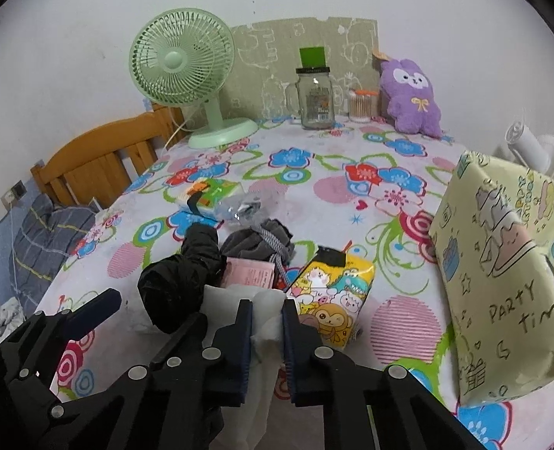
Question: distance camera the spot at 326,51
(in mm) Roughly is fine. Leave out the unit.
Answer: 481

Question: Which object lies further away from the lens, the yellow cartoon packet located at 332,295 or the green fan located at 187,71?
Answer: green fan

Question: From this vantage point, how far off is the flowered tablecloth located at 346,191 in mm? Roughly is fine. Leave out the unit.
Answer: 283

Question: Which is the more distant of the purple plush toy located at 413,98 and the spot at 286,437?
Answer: purple plush toy located at 413,98

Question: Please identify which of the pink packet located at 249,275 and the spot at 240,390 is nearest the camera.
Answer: spot at 240,390

